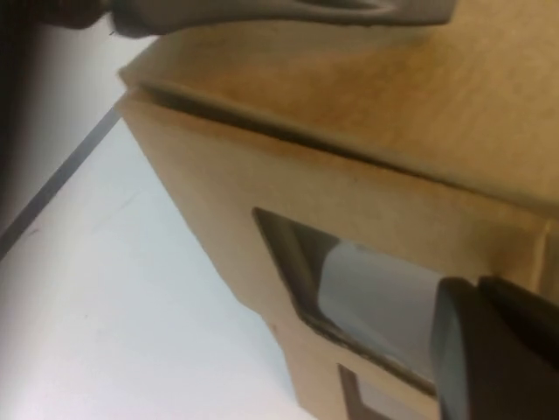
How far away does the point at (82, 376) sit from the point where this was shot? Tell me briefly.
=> 46.6 cm.
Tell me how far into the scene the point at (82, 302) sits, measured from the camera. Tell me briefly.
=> 52.5 cm or so.
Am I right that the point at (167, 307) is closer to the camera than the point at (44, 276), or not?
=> Yes.
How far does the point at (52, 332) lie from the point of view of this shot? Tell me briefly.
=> The depth is 51.0 cm.
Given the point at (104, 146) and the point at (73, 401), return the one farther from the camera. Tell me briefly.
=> The point at (104, 146) lies farther out.
